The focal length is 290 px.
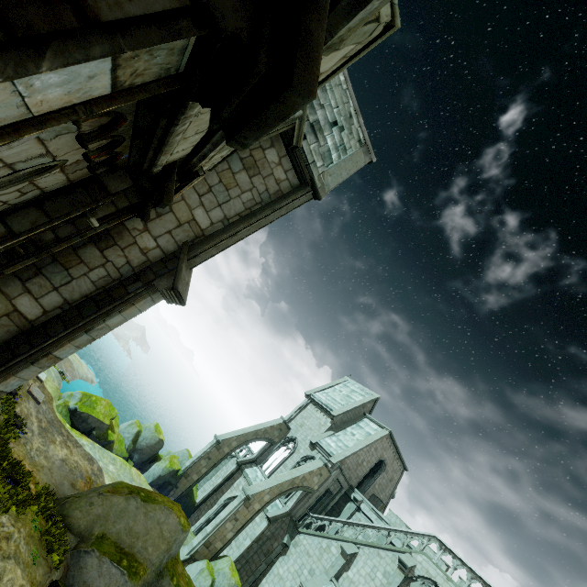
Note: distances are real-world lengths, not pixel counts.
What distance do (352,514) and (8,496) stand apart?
23.6 meters

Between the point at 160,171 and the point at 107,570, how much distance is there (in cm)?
1592

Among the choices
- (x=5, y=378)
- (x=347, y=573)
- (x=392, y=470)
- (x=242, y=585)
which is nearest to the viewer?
(x=5, y=378)

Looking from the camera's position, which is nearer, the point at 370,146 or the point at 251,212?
the point at 251,212

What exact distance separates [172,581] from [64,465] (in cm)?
794

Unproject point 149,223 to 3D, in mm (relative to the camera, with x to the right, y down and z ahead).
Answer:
(-3839, -1865, 7801)

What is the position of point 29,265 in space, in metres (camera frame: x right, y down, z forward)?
(-6.01, -0.64, 6.69)

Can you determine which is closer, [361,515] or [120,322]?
[120,322]

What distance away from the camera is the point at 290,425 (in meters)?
31.4

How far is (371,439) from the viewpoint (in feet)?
90.1

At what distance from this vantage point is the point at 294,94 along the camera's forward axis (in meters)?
1.15

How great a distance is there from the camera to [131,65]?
3.72 feet

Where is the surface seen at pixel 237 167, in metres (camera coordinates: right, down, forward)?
(-1.69, -3.77, 8.78)

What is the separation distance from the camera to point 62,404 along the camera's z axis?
18750 mm

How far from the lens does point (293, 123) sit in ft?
29.8

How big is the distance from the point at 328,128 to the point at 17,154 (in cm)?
1089

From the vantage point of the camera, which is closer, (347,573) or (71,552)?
(71,552)

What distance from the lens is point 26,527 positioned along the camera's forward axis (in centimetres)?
1005

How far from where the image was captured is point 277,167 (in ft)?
31.0

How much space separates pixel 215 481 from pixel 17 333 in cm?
2710

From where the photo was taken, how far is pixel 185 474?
2562 cm

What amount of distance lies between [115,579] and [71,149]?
54.0 ft

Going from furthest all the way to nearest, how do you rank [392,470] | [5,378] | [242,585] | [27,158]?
[392,470], [242,585], [5,378], [27,158]
